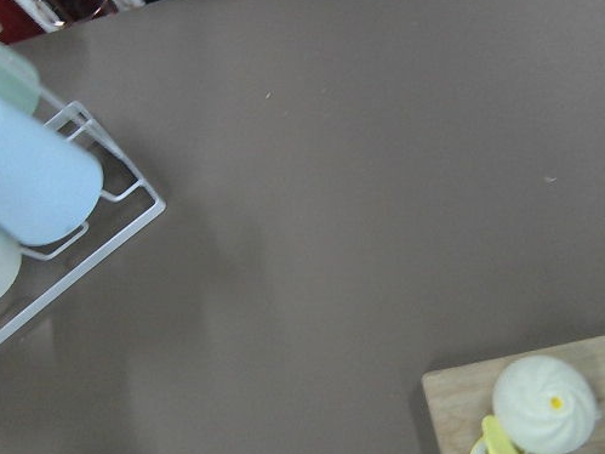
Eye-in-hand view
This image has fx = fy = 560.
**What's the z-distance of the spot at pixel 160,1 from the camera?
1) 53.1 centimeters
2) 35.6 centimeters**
1

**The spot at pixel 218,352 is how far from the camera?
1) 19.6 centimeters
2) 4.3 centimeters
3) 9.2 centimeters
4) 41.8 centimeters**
4

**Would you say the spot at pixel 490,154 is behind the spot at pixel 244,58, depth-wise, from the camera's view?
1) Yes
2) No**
2

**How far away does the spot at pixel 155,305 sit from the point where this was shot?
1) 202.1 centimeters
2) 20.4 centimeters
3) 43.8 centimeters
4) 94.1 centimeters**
3

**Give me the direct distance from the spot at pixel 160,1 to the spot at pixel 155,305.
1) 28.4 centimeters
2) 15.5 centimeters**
1

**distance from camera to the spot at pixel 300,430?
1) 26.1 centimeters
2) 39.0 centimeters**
2

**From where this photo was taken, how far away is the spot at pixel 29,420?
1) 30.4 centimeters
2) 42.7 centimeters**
2

